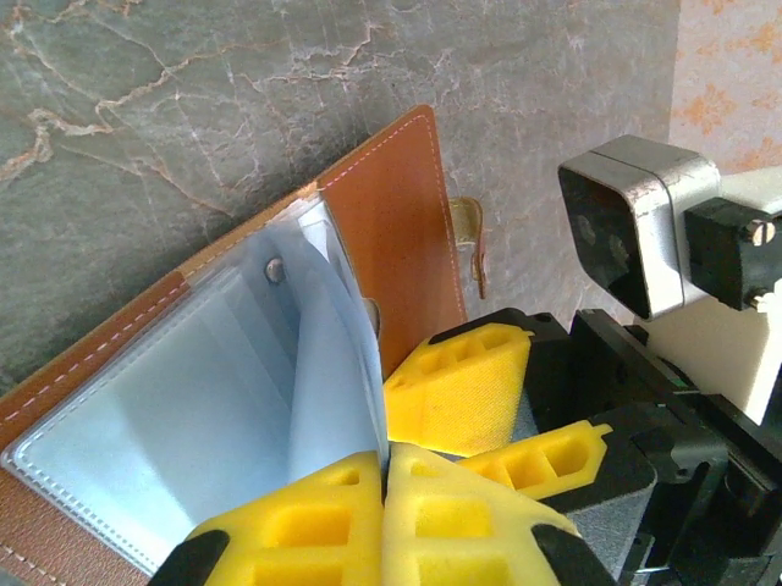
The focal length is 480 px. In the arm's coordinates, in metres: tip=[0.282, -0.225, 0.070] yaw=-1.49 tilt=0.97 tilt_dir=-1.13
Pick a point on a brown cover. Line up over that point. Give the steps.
Brown cover: pixel (384, 192)
Spot straight below the gripper: (239, 414)
Error right in the image ≈ 0.058 m
Error up in the image ≈ 0.058 m
Image right, in the arm's axes = (cos(yaw), sin(yaw)) = (cos(-1.49), sin(-1.49)) = (0.081, -0.997)
Image up, in the arm's axes = (-sin(yaw), cos(yaw)) = (0.997, 0.081)
Move = error right · image right + error up · image up = 0.058 · (0.081, -0.997) + 0.058 · (0.997, 0.081) = (0.063, -0.053) m
New position = tip + move = (0.282, -0.225) + (0.063, -0.053) = (0.345, -0.278) m
Length of the move = √(0.063² + (-0.053)²) = 0.082 m
Already lined up (within 0.02 m)? 0.082 ≥ 0.02, so no
